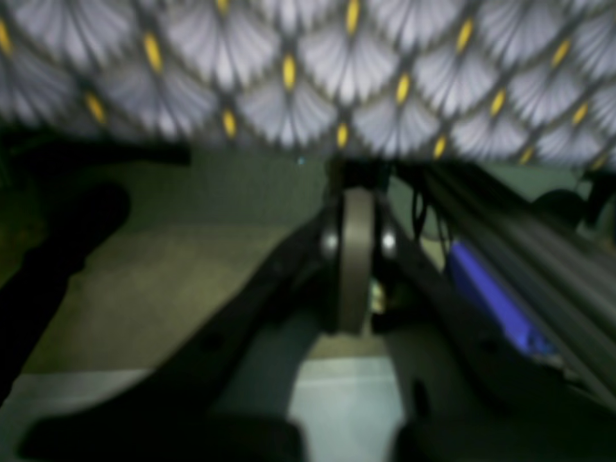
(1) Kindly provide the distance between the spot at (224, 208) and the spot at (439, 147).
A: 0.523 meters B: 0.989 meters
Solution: B
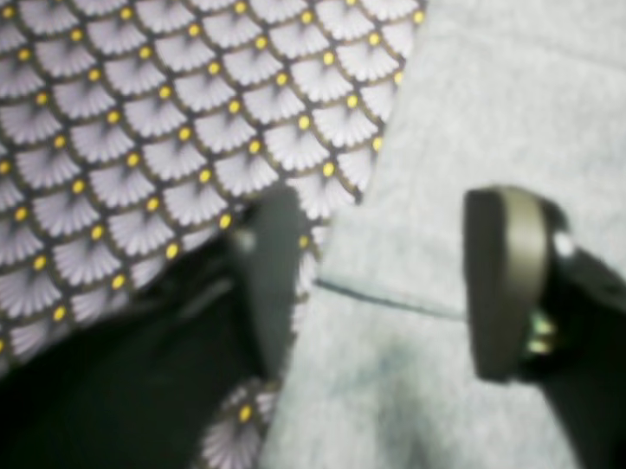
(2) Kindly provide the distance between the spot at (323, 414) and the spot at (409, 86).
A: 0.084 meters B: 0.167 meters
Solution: B
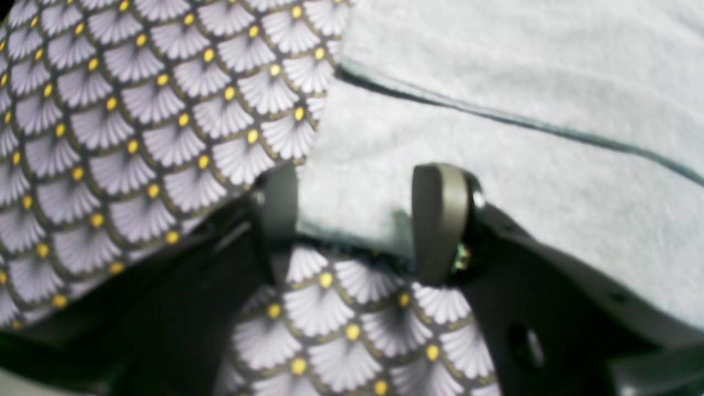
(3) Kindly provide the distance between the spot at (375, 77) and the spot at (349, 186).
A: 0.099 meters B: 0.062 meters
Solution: B
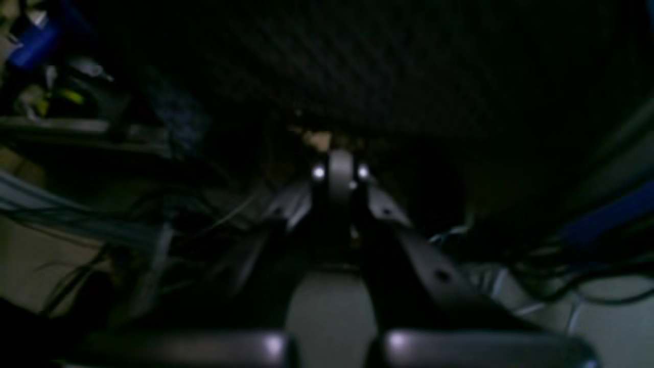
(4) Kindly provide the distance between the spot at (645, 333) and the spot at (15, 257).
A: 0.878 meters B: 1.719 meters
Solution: A
